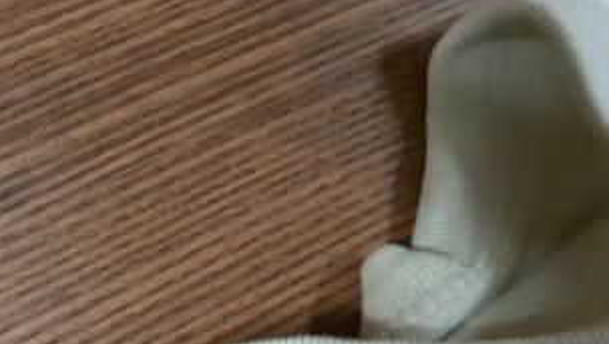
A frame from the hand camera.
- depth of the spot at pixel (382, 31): 10.9 cm
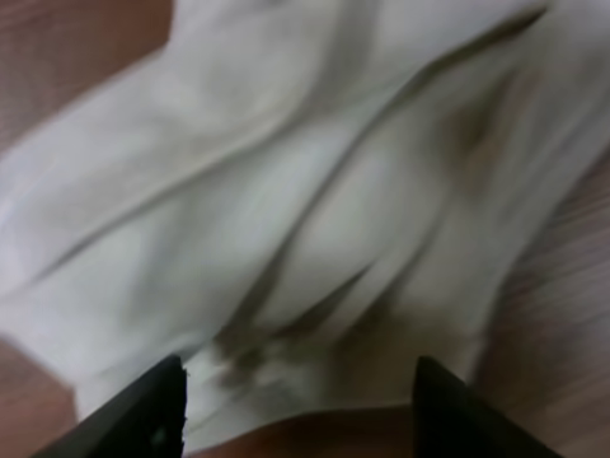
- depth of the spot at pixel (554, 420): 14.5 cm
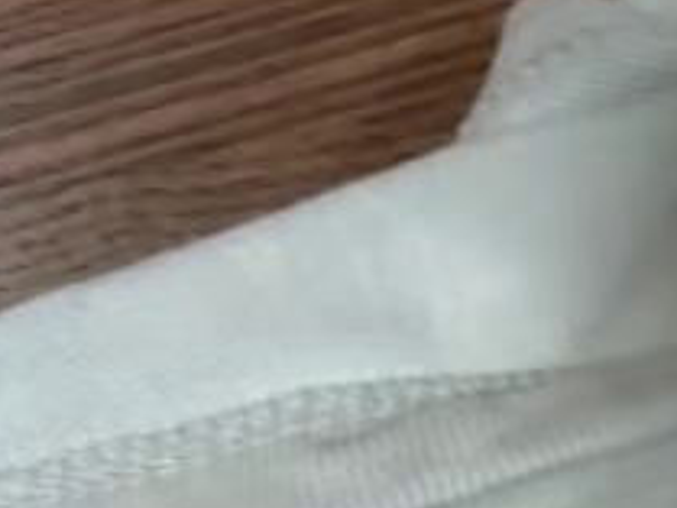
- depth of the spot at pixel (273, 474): 10.0 cm
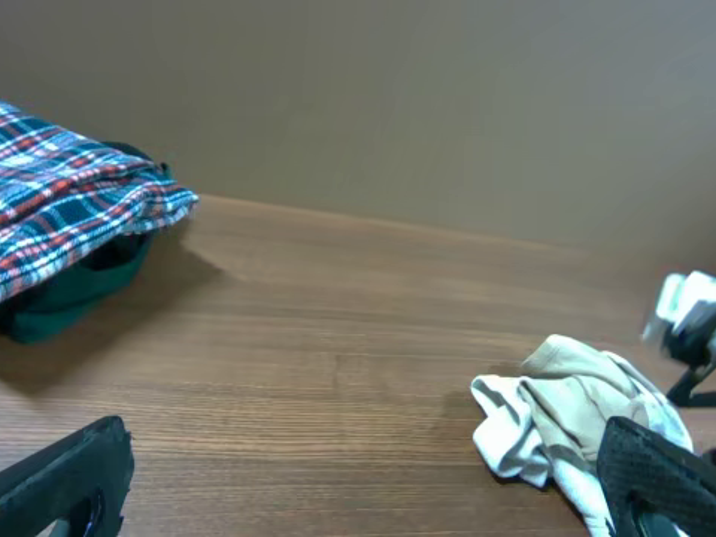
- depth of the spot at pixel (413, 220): 65.3 cm
